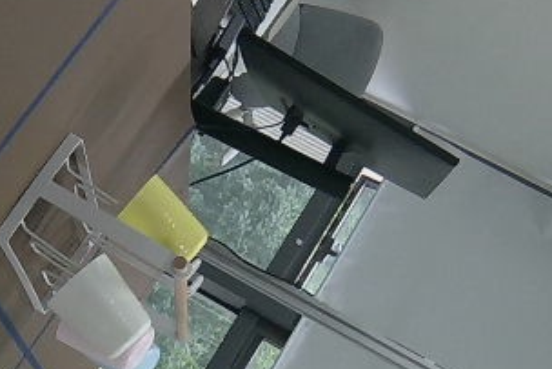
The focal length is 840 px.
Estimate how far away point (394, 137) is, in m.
1.059
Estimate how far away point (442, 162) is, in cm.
103.8
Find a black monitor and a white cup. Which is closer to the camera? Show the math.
Black monitor: at (374, 139), depth ≈ 113.6 cm
White cup: at (95, 302), depth ≈ 78.8 cm
Compare the depths: 78.8 < 113.6
Closer: white cup
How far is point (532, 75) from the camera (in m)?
2.554
